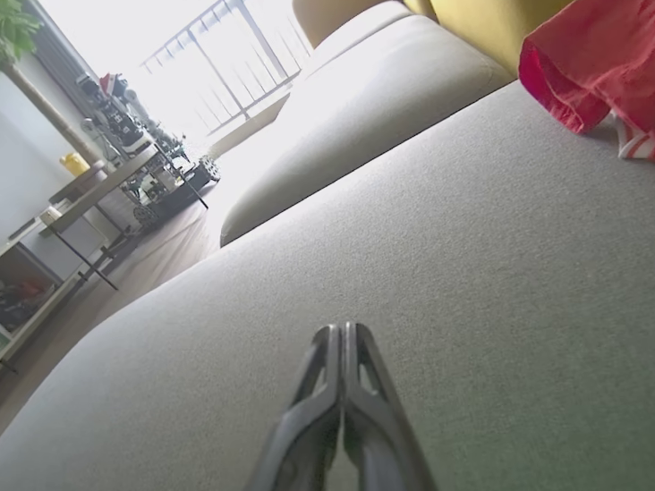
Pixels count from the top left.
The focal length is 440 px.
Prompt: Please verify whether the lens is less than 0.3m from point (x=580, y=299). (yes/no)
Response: Yes

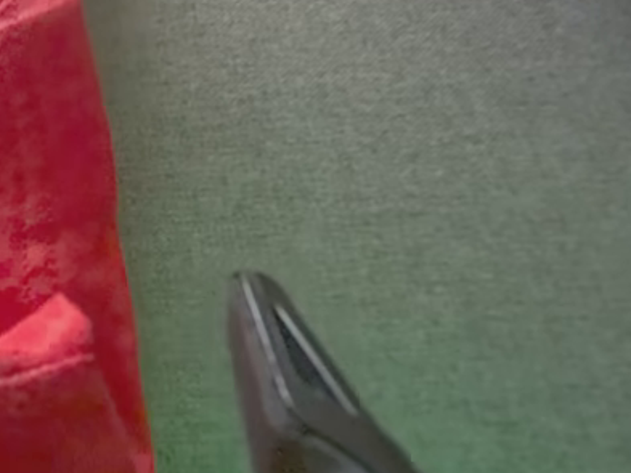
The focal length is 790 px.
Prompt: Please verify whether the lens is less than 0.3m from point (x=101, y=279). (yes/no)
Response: Yes

